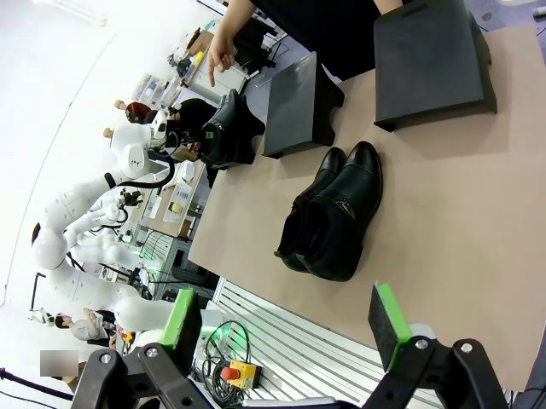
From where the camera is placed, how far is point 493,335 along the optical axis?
288 millimetres

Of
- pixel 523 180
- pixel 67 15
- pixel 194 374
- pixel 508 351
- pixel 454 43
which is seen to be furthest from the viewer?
pixel 67 15

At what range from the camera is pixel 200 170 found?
2.134 m

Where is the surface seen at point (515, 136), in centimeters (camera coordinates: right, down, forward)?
(35.0, -10.7, 34.2)

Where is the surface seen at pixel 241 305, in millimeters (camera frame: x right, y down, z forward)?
(-112, 327, 1029)

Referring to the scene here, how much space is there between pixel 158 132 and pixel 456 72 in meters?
0.828

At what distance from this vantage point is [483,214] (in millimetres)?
360

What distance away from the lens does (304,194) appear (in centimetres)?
57.6

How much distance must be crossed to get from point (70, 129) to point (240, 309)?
15.443 feet

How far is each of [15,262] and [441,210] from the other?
5.273 m

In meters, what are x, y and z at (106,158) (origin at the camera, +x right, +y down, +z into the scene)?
(-2.739, -0.843, 4.522)

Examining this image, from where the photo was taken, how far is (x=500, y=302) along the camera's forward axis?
298 millimetres

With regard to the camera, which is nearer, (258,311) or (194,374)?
(258,311)

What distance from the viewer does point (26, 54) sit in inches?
134.74

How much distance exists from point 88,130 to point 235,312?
4.655 m

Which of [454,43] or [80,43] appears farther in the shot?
[80,43]

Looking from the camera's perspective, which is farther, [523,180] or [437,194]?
[437,194]

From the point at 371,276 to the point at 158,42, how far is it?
554.6 centimetres

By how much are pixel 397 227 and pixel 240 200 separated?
618 mm

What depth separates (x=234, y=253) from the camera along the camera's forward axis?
90.7cm

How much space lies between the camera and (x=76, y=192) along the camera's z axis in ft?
2.605

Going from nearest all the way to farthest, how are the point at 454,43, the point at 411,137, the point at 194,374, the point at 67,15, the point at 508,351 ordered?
the point at 508,351 → the point at 454,43 → the point at 411,137 → the point at 194,374 → the point at 67,15

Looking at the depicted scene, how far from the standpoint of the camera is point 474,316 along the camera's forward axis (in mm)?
320
